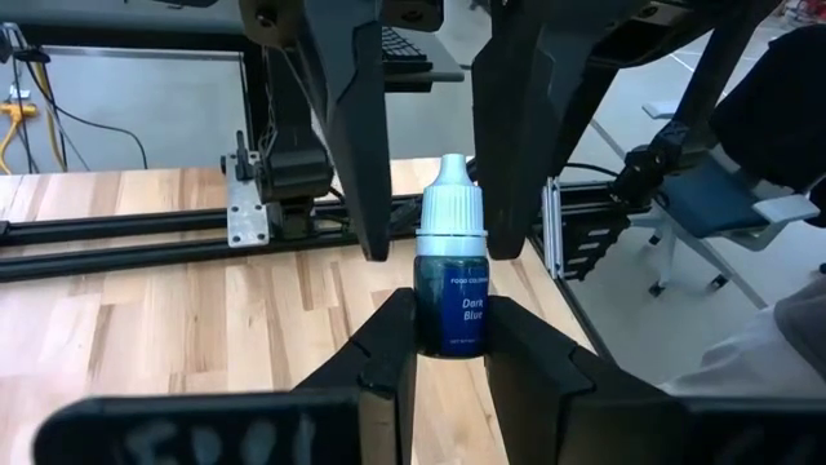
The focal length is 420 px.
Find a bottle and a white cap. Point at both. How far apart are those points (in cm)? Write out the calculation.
Bottle: pixel (452, 270), depth ≈ 9.6 cm
White cap: pixel (452, 233), depth ≈ 9.8 cm
Gap in the image plane ≈ 0.9 cm
Depth gap = 9.8 − 9.6 = 0.2 cm
Straight-line distance = √(gap in the image plane² + depth gap²) = √(0.9² + 0.2²) = 0.9 cm
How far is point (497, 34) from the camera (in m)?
0.128
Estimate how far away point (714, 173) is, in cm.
179.6
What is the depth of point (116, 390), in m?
0.414
